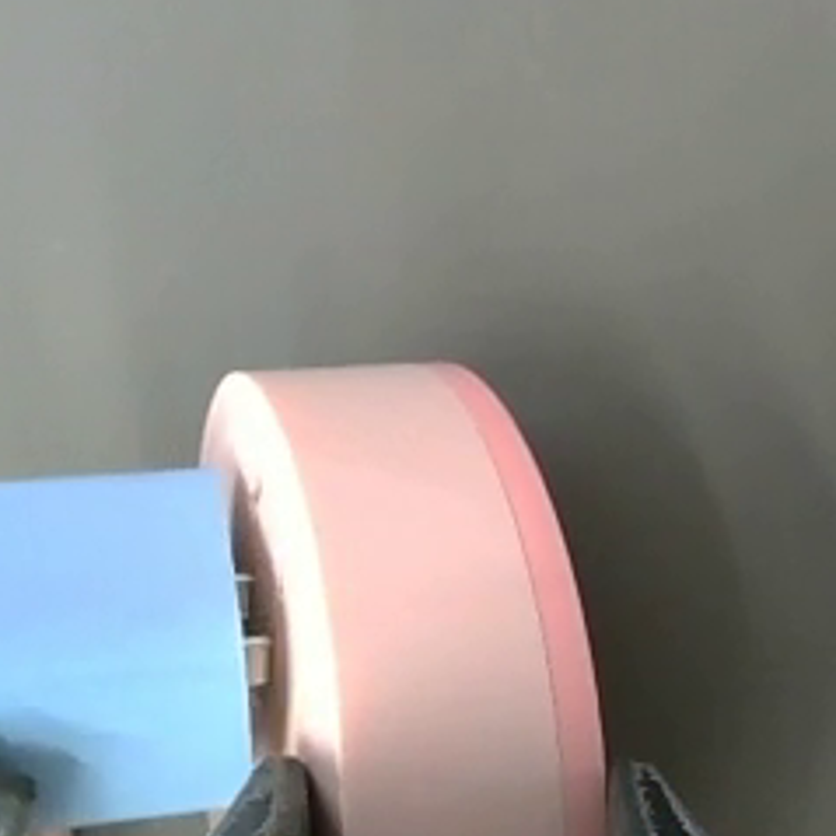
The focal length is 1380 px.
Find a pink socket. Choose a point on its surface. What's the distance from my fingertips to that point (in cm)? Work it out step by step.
Where the fingertips would meet: at (479, 792), depth ≈ 14.9 cm
Pink socket: at (431, 697), depth ≈ 13.4 cm
Ahead = object depth - fingertip depth = 13.4 - 14.9 = -1.5 cm
Right of the fingertips ≈ -0.4 cm
Down from the fingertips ≈ -1.1 cm
Distance = √(ahead² + right² + down²) = √((-1.5)² + (-0.4)² + (-1.1)²) = 1.9 cm
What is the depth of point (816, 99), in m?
0.17
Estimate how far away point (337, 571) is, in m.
0.14
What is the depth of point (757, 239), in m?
0.17
